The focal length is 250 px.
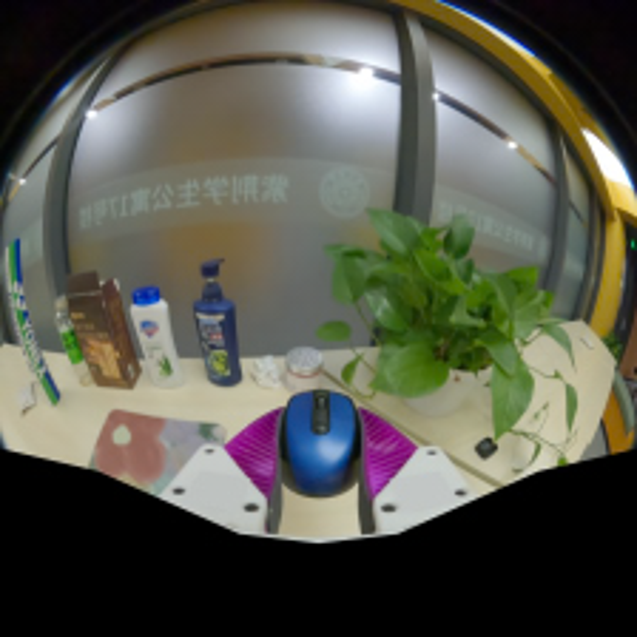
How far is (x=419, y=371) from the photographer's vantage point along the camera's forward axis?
267 mm

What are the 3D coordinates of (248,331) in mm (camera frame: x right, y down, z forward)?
(-184, 36, 635)

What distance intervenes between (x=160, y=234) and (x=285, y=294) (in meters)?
0.35

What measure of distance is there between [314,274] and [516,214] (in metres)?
0.78

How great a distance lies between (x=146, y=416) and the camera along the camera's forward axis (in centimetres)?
34.4

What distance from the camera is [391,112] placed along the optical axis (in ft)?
1.41

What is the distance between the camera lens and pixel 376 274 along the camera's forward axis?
1.109ft

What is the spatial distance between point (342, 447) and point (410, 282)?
0.941 ft

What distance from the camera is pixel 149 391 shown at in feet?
1.33

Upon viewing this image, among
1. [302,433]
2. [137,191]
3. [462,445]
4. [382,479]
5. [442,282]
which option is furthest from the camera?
[137,191]

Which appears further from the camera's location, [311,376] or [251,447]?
[311,376]

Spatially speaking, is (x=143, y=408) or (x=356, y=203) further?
(x=356, y=203)

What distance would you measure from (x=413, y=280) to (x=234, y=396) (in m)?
0.37

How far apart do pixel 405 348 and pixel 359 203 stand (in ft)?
1.33

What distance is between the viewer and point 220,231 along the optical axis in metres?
0.51

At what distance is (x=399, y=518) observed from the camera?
0.182 feet

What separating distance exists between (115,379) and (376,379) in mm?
508

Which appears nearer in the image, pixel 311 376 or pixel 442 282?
pixel 442 282

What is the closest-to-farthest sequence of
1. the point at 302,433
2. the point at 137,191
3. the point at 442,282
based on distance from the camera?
the point at 302,433 → the point at 442,282 → the point at 137,191

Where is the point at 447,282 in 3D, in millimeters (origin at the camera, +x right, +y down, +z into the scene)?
(158, -43, 275)

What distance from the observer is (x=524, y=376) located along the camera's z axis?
217mm

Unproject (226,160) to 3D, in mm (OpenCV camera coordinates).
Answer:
(-202, -341, 433)

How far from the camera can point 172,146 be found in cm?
37.9
